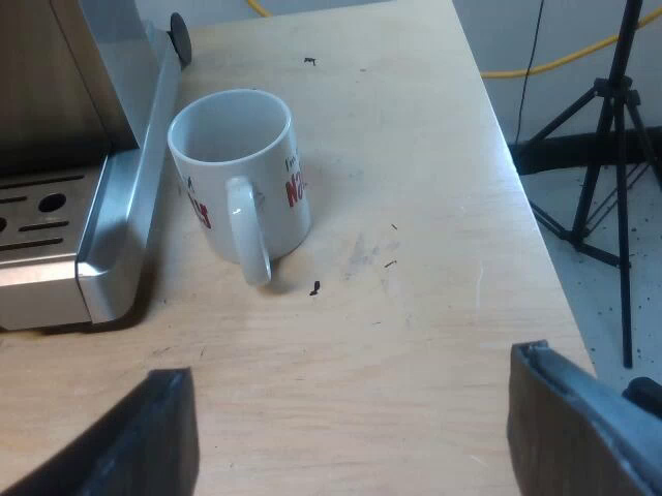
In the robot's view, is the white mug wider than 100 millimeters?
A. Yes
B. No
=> B
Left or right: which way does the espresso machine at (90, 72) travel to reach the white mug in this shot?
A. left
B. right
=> B
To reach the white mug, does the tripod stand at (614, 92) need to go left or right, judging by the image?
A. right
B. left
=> B
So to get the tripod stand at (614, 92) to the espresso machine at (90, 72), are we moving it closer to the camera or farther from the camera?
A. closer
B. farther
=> A
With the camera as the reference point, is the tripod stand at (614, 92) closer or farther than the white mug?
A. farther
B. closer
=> A
